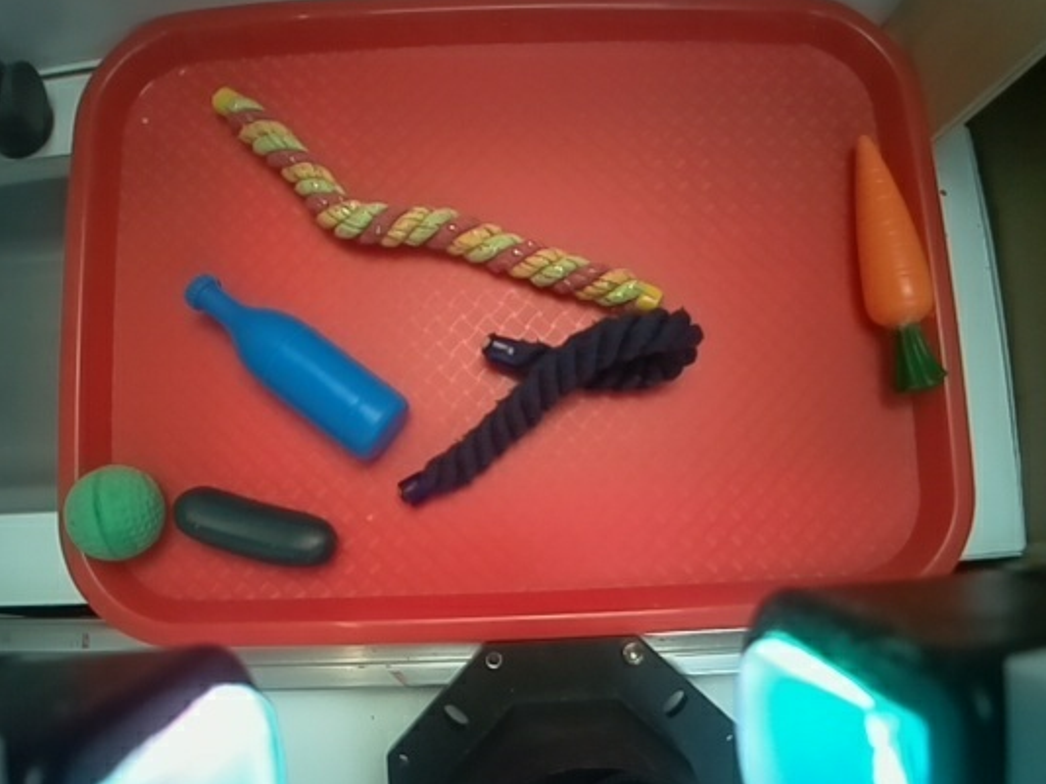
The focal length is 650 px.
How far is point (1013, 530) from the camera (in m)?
0.30
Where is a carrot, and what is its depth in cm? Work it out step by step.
Position in the image: (894, 273)
Edges: (860, 267), (924, 258)
Span in the image = √((924 - 860)² + (267 - 258)²) = 65 px
Real span ≈ 2.8 cm
Depth = focal length × real span / span in the image = 650 × 2.8 / 65 = 28.0 cm
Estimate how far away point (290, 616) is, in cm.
27.9
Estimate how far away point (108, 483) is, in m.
0.26
